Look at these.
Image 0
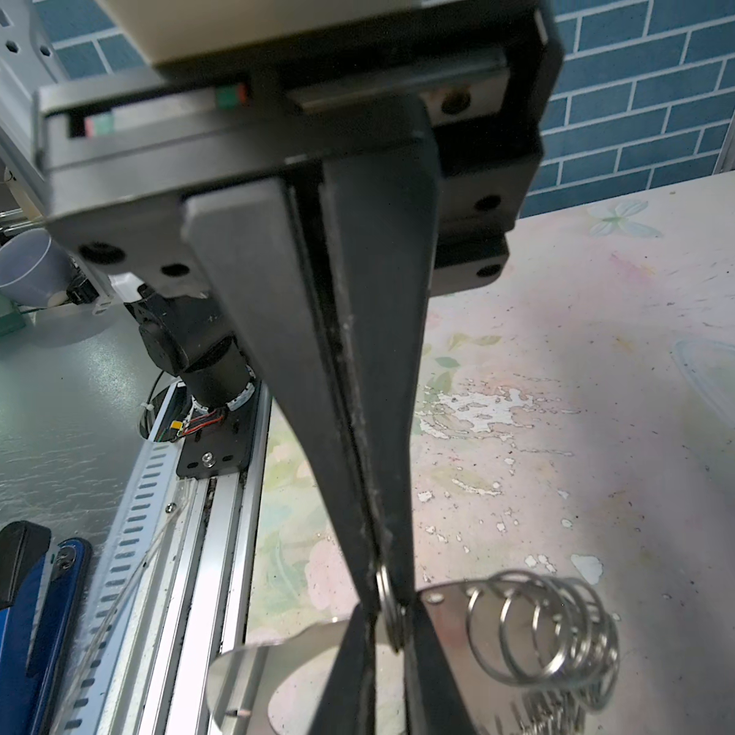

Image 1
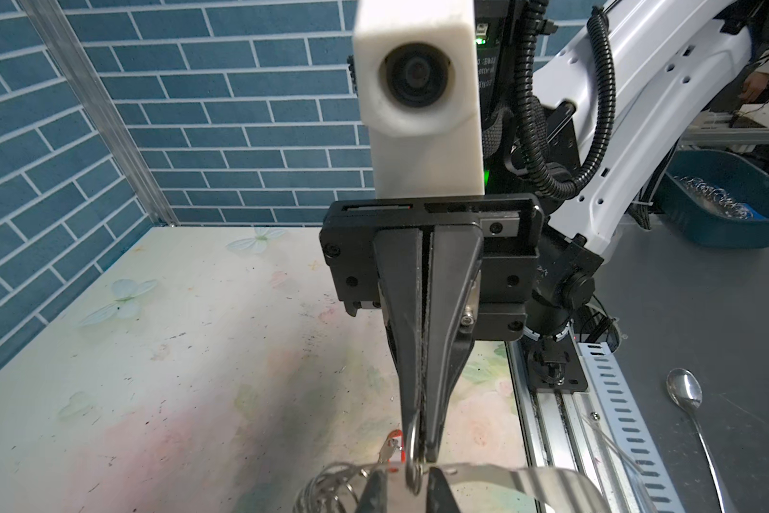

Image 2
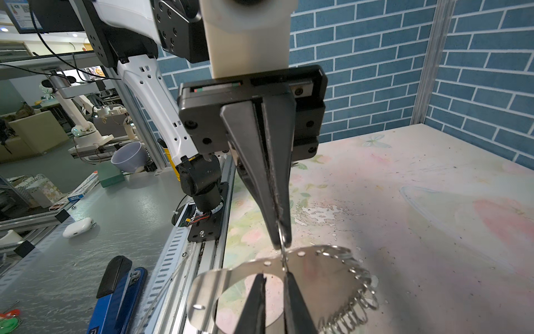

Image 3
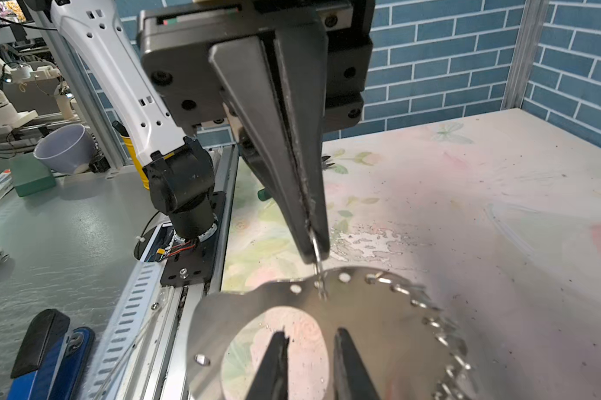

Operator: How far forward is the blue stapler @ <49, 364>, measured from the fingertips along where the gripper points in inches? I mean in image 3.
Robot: 4.7 inches in the pointing direction.
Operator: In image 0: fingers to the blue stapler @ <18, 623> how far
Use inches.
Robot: The blue stapler @ <18, 623> is 13.4 inches away.
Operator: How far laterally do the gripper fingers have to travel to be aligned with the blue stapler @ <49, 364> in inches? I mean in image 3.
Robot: 10.3 inches to the left, roughly.
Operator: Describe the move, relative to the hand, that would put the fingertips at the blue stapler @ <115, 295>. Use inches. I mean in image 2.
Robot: It needs 9.6 inches to the left, 8.0 inches down and 4.7 inches forward.
